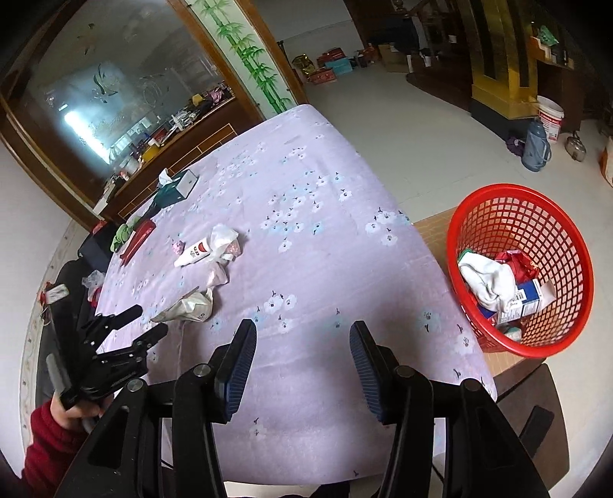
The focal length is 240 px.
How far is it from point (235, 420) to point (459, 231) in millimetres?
329

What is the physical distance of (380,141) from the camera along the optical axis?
1.610 meters

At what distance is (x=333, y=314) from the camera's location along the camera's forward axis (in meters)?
0.251

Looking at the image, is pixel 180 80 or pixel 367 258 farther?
pixel 180 80

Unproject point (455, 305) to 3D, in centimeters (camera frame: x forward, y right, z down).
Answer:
(19.5, 15.2, 4.1)

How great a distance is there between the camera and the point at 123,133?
78.43 inches

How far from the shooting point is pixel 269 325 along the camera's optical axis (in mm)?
278

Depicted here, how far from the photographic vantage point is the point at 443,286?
211 millimetres

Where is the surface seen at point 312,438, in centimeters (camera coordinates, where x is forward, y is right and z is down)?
(18.2, 1.0, 16.9)

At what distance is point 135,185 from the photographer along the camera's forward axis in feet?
3.540

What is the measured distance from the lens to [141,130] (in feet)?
7.492

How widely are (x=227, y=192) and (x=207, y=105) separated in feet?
2.620

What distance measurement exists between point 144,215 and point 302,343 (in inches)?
29.29

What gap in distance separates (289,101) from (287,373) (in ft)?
4.411

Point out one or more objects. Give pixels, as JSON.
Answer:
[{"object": "red basket", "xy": [552, 226]}]

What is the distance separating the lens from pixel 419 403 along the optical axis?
0.193ft

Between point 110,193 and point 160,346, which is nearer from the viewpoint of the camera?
point 160,346

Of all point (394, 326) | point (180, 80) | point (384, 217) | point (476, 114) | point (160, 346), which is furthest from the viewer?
point (180, 80)
